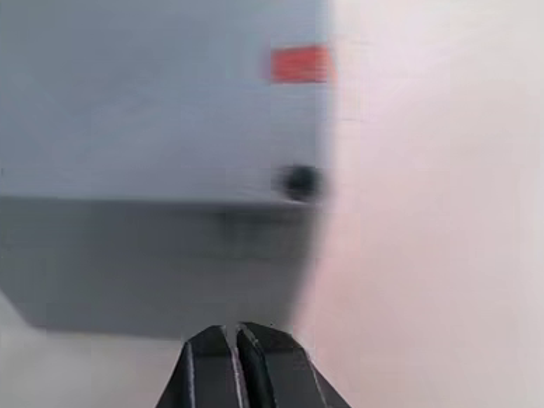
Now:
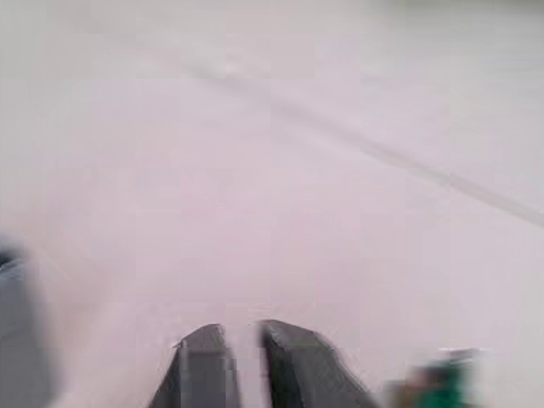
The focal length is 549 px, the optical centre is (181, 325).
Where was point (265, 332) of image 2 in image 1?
on the gripper
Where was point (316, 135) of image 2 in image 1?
out of view
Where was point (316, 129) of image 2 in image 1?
out of view
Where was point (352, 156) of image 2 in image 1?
out of view
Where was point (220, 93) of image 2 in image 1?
out of view
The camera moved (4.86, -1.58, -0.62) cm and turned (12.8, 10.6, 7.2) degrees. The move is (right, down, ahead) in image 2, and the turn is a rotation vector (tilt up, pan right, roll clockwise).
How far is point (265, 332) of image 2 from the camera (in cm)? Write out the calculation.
Same point in image 1: it moves with the camera, so can't triangulate
Estimated depth ≈ 9.3 cm
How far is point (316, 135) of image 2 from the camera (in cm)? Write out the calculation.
Same point in image 1: out of view, so can't triangulate
Estimated depth ≈ 24.7 cm
